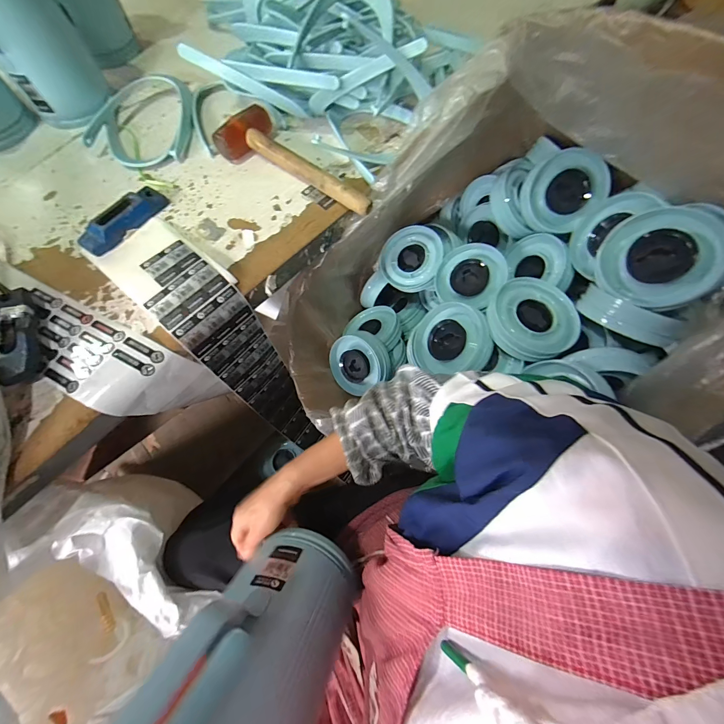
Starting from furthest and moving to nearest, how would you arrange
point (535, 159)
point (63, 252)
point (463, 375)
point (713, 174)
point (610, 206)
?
point (535, 159) > point (610, 206) > point (63, 252) > point (713, 174) > point (463, 375)

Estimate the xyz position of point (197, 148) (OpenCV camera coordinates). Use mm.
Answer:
(-285, -370, 565)

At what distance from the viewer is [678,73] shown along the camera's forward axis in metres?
0.370

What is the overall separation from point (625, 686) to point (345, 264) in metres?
0.652

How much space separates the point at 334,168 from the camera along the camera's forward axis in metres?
0.545

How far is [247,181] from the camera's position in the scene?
53.1cm

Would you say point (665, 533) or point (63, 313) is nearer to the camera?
point (665, 533)

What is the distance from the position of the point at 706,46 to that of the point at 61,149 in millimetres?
924

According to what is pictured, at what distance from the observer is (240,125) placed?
52.4 centimetres

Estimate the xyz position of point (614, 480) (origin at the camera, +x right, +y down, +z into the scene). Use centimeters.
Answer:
(10.9, 5.1, 14.1)

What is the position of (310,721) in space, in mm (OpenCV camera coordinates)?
(-43, 297, 269)

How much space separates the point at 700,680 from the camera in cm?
11.1

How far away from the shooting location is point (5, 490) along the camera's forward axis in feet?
1.144

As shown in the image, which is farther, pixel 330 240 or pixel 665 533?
pixel 330 240

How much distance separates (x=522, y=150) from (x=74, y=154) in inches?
33.06

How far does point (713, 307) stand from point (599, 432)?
1.674ft

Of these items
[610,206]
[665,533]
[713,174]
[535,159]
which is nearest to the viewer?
[665,533]

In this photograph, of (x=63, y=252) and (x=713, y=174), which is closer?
(x=713, y=174)

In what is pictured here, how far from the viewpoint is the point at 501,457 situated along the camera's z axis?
6.95 inches

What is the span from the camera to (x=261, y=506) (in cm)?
36.9

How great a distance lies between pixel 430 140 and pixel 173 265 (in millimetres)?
396

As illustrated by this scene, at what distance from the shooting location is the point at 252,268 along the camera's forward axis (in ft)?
1.521

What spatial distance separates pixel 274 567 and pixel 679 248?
0.630 metres
